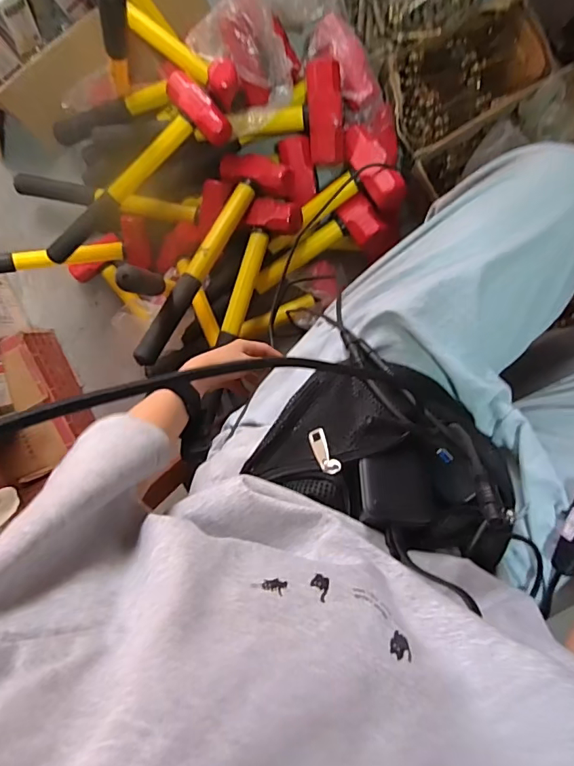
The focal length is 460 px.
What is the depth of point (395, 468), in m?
0.321
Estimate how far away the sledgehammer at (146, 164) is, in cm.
68.5
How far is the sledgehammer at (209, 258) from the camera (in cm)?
69.9
